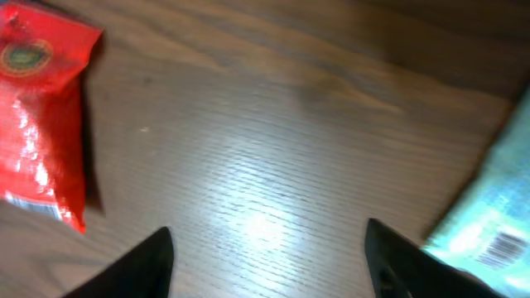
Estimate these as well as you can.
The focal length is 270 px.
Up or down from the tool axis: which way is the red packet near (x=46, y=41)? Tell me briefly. It's up.
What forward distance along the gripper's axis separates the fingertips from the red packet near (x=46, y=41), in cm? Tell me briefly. Still 11.7 centimetres.
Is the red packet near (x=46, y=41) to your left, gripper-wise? Yes.
